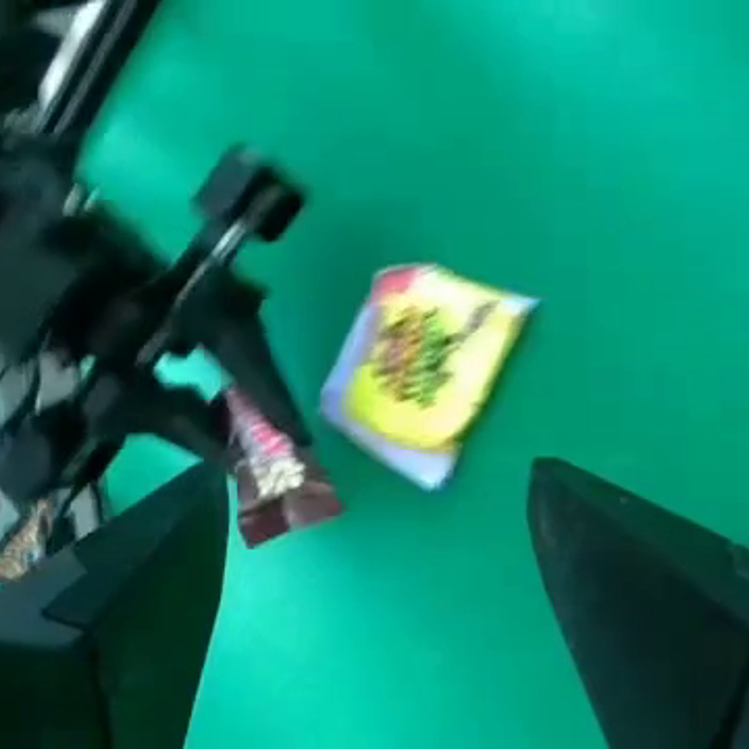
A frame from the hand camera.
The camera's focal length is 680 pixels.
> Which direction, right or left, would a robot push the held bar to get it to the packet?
right
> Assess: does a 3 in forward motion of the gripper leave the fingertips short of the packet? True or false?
true
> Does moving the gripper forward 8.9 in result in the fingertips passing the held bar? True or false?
true
